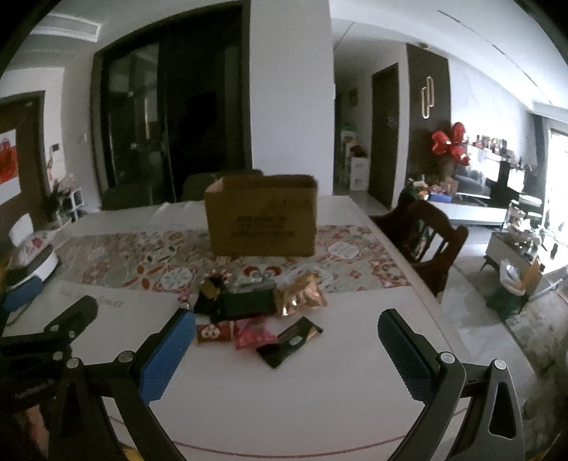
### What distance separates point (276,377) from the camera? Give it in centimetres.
22.7 centimetres

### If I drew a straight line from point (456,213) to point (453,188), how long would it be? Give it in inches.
12.2 inches

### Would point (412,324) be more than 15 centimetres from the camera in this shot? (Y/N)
Y

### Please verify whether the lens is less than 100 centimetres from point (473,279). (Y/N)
N

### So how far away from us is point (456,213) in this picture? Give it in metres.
2.098 metres

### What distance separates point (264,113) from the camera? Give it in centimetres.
141.2 centimetres

